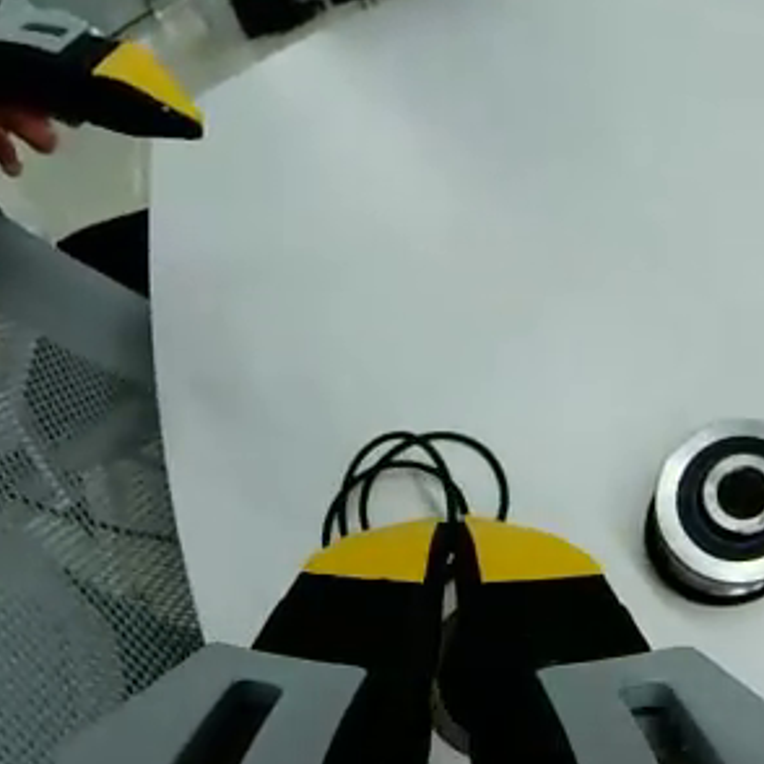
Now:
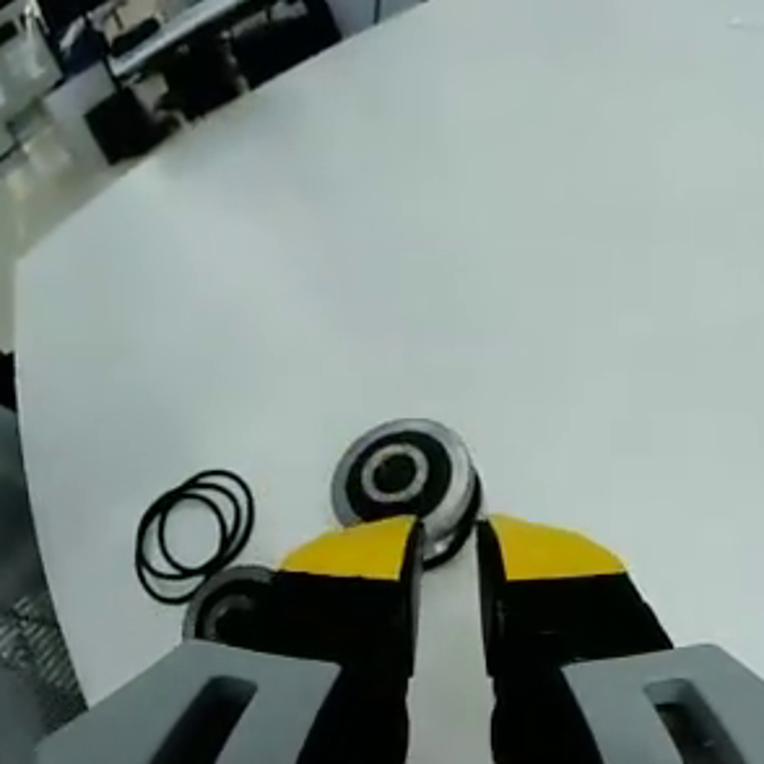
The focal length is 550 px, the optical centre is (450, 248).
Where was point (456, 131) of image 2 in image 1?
[717, 63]
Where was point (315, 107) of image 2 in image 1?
[533, 4]
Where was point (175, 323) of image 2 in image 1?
[381, 221]
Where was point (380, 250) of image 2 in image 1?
[655, 182]
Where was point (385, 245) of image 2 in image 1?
[661, 177]
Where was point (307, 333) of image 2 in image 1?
[574, 267]
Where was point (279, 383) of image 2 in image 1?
[540, 324]
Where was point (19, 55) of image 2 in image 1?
out of view
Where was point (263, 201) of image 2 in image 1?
[487, 95]
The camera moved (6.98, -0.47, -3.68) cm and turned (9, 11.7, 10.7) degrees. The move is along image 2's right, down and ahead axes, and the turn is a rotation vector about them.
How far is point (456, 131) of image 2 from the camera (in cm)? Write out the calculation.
In image 1: (717, 63)
Lens distortion: too large to triangulate
Estimated depth ≈ 34.6 cm
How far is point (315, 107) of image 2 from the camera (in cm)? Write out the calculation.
In image 1: (533, 4)
Lens distortion: too large to triangulate
Estimated depth ≈ 46.8 cm
